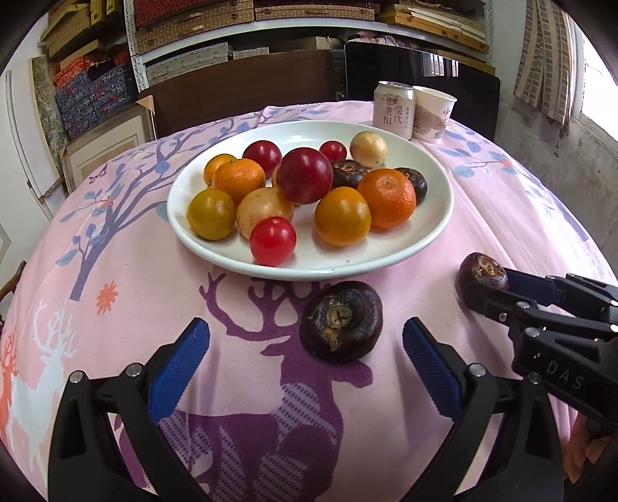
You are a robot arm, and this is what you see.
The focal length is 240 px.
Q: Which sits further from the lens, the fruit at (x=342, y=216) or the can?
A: the can
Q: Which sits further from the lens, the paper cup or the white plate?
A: the paper cup
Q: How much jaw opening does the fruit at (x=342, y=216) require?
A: ~3.7 cm
